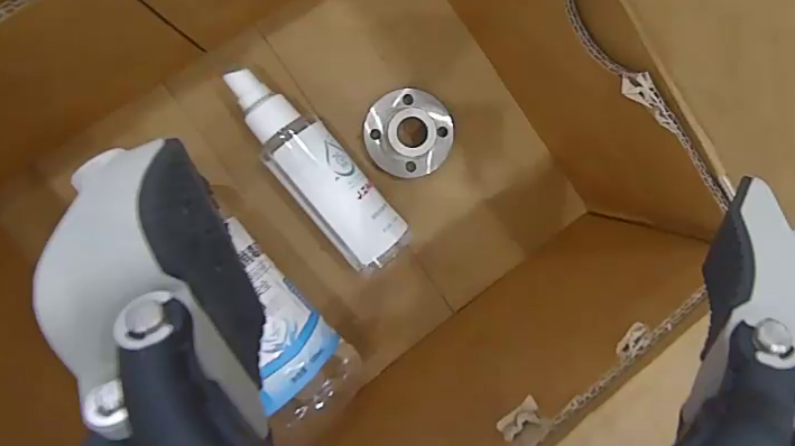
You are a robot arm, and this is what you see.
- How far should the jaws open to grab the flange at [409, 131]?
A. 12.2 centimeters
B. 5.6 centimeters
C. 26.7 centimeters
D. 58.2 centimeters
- B.
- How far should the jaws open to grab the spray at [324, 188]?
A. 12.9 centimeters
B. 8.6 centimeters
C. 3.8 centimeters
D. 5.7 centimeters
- C.
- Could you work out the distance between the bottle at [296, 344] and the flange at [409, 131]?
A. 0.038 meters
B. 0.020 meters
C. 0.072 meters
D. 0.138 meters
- D.
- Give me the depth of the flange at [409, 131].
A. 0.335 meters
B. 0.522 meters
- A.
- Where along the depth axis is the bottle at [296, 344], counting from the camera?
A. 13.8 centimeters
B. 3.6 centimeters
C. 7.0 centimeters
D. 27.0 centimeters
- D.
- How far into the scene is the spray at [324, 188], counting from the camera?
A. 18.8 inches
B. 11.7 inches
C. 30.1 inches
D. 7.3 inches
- B.
